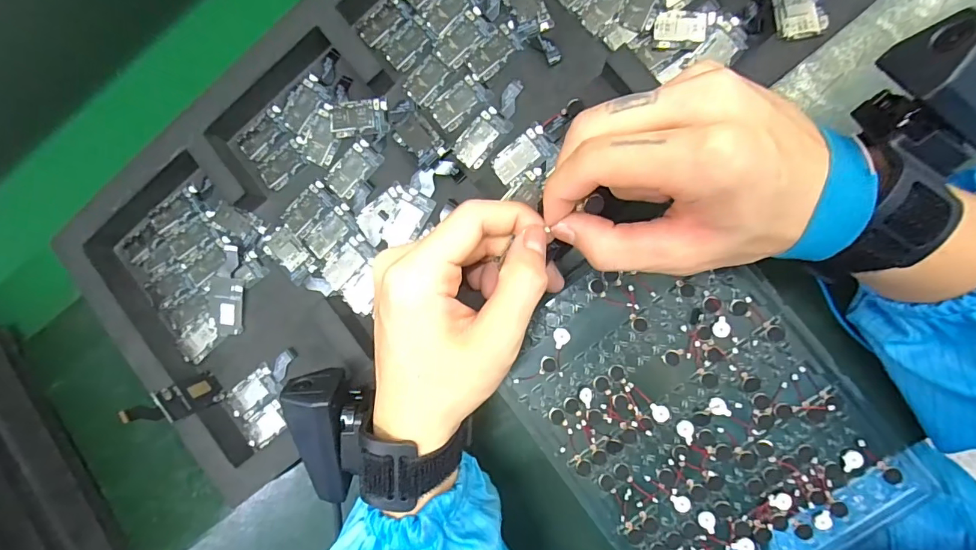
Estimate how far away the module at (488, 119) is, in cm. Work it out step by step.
Opposite edges: (523, 87), (459, 161)
True size ≈ 6.1 cm
Apparent size = √((523 - 459)² + (161 - 87)²) = 98 px
Focal length ≈ 450 px
Distance = focal length × true size / apparent size = 450 × 6.1 / 98 = 28.0 cm
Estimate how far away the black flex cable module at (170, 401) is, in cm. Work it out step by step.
Opposite edges: (123, 423), (220, 384)
True size ≈ 6.6 cm
Apparent size = √((220 - 123)² + (423 - 384)²) = 105 px
Distance = focal length × true size / apparent size = 450 × 6.6 / 105 = 28.3 cm
